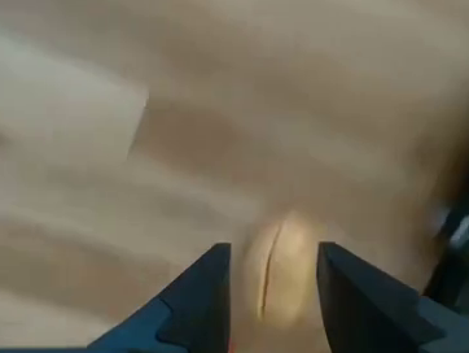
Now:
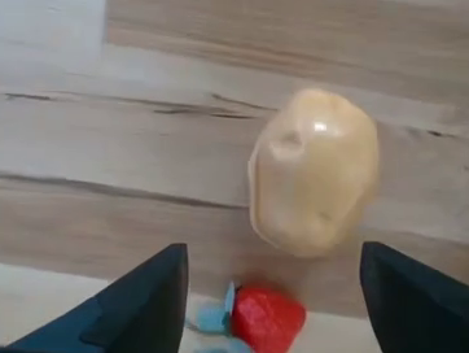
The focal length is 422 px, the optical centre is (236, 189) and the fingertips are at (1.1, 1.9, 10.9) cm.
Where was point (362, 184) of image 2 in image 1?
[305, 287]
